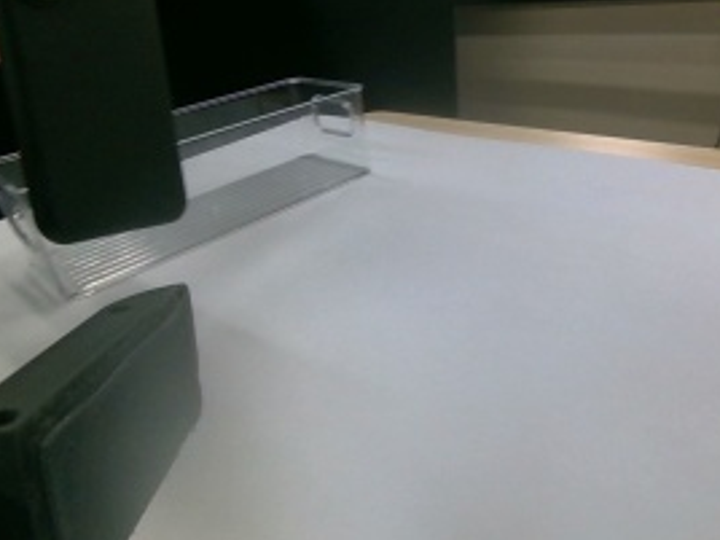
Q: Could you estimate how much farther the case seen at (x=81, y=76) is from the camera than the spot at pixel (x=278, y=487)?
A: ~1.8 inches
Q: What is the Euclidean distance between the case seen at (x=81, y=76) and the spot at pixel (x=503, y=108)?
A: ~64.3 inches
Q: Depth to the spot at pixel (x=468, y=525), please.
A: ~7.2 inches
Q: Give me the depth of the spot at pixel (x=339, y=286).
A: ~13.3 inches
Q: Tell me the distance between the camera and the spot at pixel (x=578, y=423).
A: ~8.3 inches
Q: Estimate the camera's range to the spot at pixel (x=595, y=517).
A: ~6.9 inches
